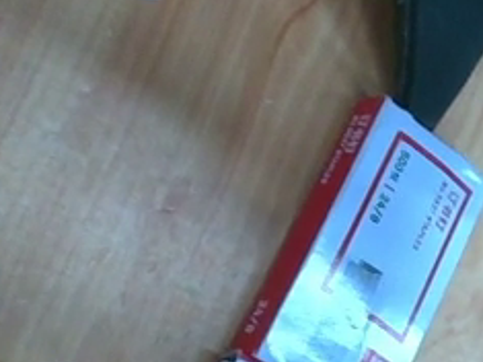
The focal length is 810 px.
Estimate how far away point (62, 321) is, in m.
0.161
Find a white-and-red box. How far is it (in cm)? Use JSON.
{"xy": [364, 264], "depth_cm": 18.3}
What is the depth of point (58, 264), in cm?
16.0
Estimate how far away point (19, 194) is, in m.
0.156
